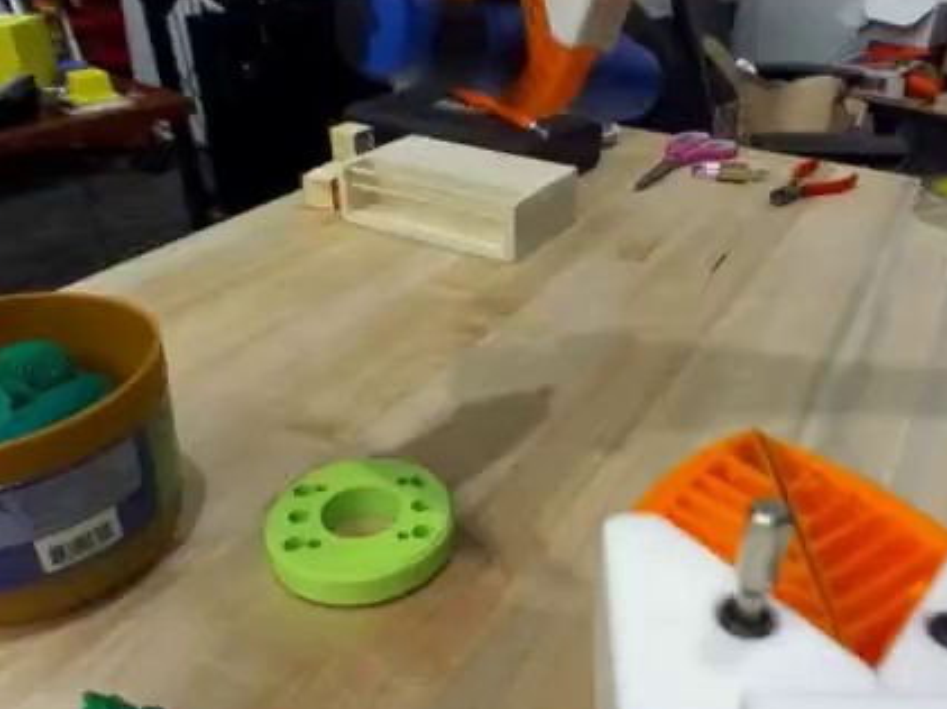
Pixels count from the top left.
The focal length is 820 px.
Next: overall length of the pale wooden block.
About 21.4 cm
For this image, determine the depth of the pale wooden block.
About 69.0 cm
